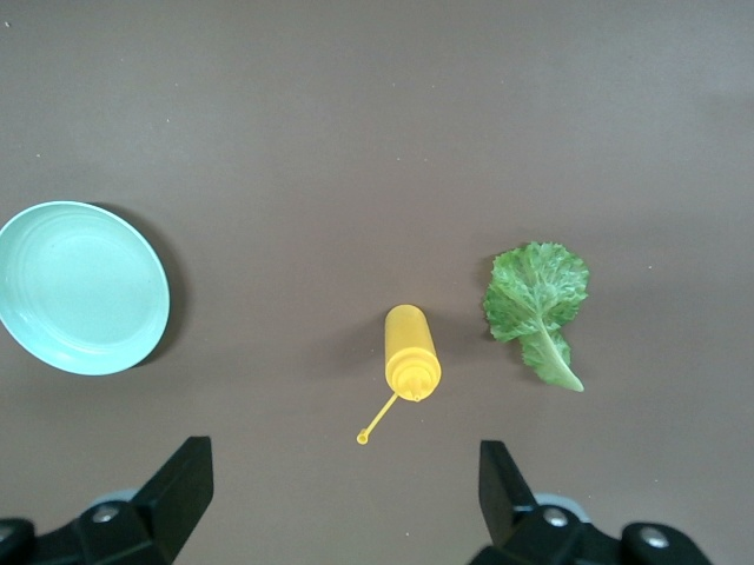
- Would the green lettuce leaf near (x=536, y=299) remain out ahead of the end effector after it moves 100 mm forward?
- Yes.
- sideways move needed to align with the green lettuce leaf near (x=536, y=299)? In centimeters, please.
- 18.4 cm right.
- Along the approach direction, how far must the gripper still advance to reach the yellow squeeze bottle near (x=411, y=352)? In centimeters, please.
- ~22.5 cm.
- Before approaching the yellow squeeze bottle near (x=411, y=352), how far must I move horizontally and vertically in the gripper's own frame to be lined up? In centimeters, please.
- 4.0 cm right, then 2.5 cm down.
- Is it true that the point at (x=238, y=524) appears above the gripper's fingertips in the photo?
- No.
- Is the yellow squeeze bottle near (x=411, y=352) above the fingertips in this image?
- Yes.
